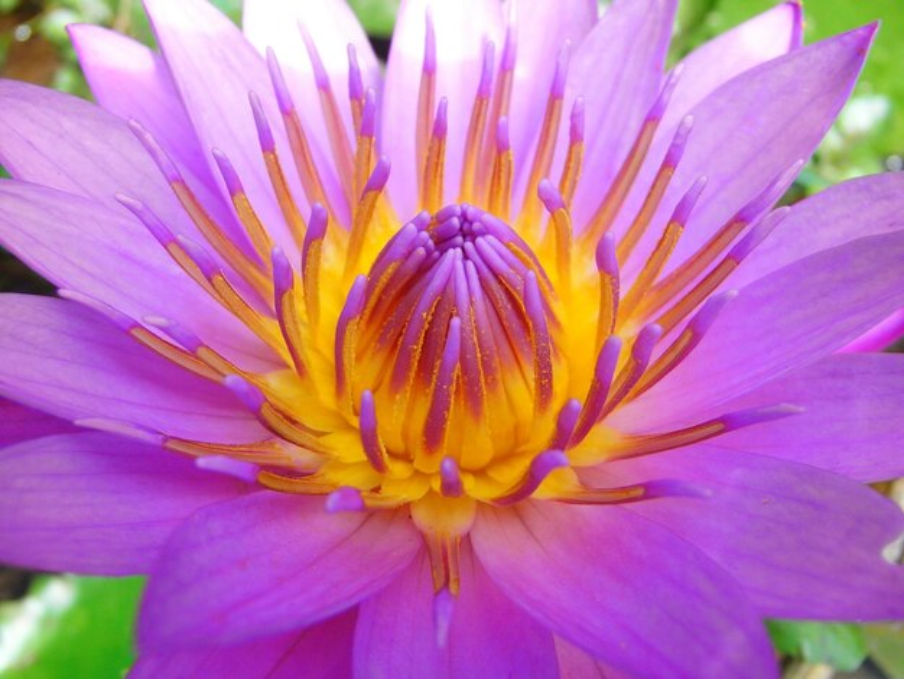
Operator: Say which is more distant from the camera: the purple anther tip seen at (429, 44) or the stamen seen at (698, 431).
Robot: The purple anther tip
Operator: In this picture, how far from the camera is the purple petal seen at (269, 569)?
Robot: Around 13.3 centimetres
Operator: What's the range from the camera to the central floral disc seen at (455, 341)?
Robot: Around 14.4 centimetres
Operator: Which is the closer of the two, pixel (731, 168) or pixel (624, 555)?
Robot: Pixel (624, 555)
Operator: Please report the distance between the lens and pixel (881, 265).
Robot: Around 14.3 centimetres
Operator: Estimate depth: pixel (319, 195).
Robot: Around 17.1 centimetres
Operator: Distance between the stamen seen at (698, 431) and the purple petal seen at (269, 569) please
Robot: Around 4.7 centimetres
